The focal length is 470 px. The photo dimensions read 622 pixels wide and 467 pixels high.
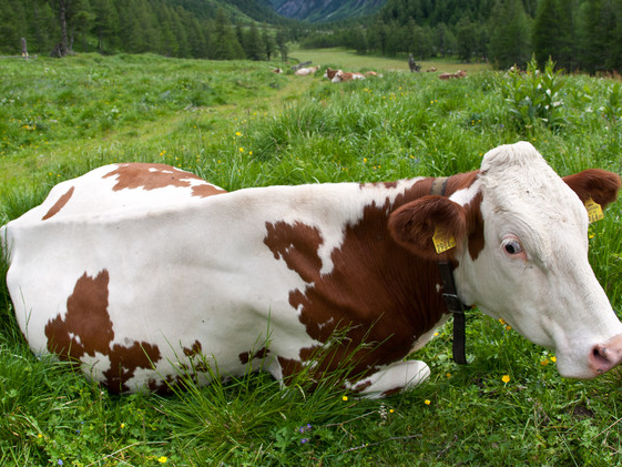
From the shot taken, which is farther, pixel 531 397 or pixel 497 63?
pixel 497 63

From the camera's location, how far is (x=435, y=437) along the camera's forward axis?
2.61 metres

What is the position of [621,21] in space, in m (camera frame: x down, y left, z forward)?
(-25.85, -37.89, 57.83)

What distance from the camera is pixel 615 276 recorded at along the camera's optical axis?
130 inches

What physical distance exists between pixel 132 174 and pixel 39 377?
175 centimetres

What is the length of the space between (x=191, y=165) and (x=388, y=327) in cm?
386

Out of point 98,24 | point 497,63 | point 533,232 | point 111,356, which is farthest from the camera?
point 98,24

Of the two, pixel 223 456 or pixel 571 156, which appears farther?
pixel 571 156

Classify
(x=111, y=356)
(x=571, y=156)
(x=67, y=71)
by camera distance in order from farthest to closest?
(x=67, y=71)
(x=571, y=156)
(x=111, y=356)

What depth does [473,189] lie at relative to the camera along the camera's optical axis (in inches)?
91.7

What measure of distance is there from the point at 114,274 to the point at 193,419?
101cm

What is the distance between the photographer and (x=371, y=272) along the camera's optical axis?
8.84 feet

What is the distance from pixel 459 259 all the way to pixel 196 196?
1.97 metres

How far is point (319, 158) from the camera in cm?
554

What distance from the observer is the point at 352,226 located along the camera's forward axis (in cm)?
273

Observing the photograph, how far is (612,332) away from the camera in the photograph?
6.47ft

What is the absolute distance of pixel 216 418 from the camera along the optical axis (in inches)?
101

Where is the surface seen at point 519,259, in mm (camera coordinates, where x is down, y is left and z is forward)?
(115, -942, 2139)

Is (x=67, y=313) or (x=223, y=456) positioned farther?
(x=67, y=313)

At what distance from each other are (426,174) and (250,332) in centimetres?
294

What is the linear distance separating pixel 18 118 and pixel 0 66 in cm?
1064

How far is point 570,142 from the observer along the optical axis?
5.38 metres

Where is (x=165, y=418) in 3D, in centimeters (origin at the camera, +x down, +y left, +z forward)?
(112, 88, 284)
